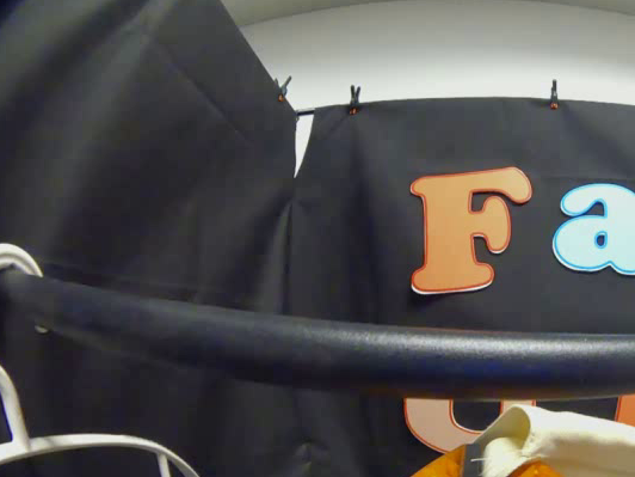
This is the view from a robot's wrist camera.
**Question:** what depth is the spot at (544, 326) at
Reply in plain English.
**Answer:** Seen from the camera, the spot at (544, 326) lies at a depth of 45.8cm.

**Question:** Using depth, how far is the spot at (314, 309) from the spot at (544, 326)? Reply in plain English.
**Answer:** Straight-line distance, the spot at (314, 309) to the spot at (544, 326): 37.9cm.

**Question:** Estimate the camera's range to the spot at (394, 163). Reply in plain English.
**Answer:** The picture puts the spot at (394, 163) at a depth of 70.0cm.

